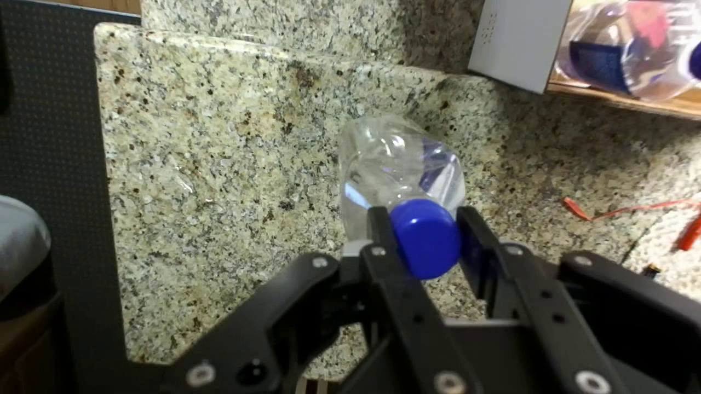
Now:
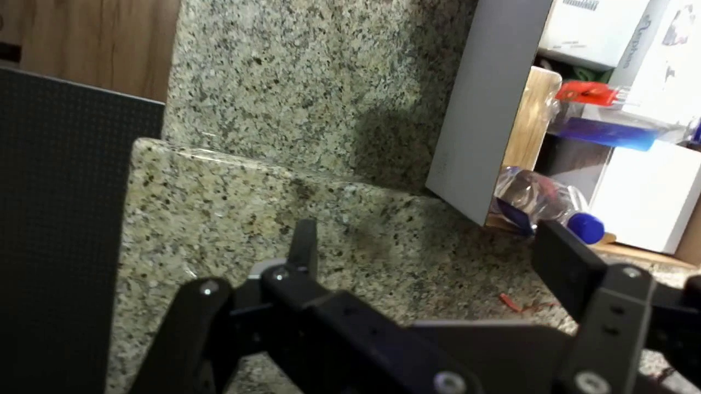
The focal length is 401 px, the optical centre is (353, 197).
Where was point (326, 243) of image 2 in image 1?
[338, 142]
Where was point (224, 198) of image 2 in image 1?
[210, 92]
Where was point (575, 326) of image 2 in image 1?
[665, 236]
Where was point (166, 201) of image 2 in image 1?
[144, 101]
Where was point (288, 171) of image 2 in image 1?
[283, 51]
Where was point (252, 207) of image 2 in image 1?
[244, 102]
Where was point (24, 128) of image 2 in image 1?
[51, 60]
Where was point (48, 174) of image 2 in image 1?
[82, 107]
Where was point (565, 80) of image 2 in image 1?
out of view
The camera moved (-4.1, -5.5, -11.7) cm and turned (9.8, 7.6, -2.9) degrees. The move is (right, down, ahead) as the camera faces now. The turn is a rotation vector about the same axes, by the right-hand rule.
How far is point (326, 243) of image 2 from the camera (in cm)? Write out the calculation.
In image 1: (338, 142)
Lens distortion: small
Without the rotation = (338, 142) rotated by (-9.8, -7.6, 2.9) degrees = (286, 209)
Disparity in x = 286 - 326 = -40 px
Pixels from centre = 286 - 353 = -67 px
Depth = (focal length * move right - pixels from centre * move ahead) / disparity = (401 * (-4.1) - (-67) * (-11.7)) / (-40) = (-1644.1 - 783.9) / (-40) = -2428 / (-40) = 60.7 cm
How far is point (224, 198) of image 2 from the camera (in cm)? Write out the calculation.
In image 1: (210, 92)
Lens distortion: small
Without the rotation = (210, 92) rotated by (-9.8, -7.6, 2.9) degrees = (156, 150)
Disparity in x = 156 - 224 = -68 px
Pixels from centre = 156 - 353 = -197 px
Depth = (focal length * move right - pixels from centre * move ahead) / disparity = (401 * (-4.1) - (-197) * (-11.7)) / (-68) = (-1644.1 - 2304.9) / (-68) = -3949 / (-68) = 58.1 cm
